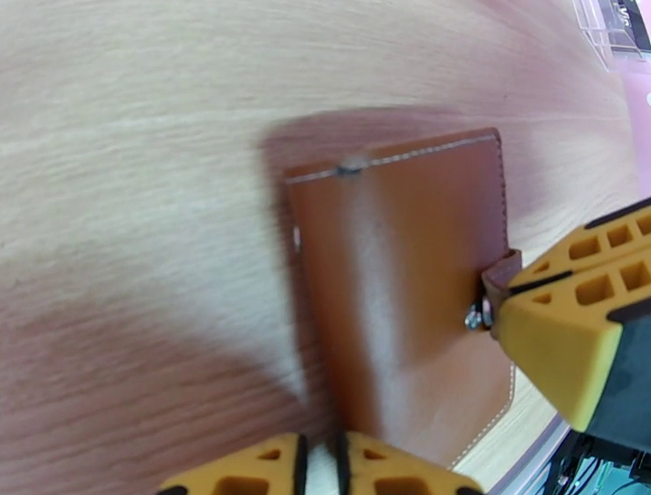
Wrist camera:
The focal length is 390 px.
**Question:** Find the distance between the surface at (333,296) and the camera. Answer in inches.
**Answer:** 3 in

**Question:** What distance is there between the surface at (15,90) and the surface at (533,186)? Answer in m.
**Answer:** 0.19 m

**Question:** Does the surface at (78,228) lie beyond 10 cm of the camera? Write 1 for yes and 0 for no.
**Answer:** 0

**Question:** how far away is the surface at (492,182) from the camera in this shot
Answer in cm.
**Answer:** 10 cm

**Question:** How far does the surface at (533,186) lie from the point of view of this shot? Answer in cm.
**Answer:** 16 cm

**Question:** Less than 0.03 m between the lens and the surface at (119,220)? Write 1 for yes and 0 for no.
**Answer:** 0

